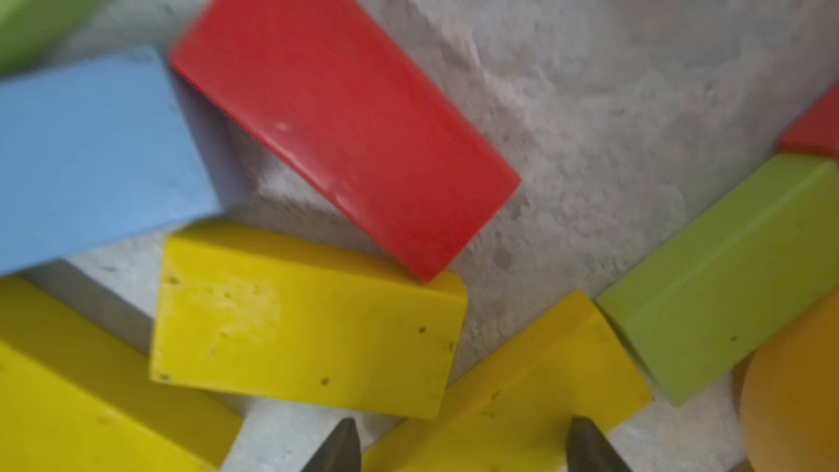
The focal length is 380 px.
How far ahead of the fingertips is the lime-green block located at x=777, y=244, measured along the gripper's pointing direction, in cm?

Approx. 1.6 cm.

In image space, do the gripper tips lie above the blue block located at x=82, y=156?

No.

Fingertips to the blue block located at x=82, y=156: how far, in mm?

It's 94 mm.

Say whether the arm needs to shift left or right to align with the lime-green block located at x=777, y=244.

Right, I think.

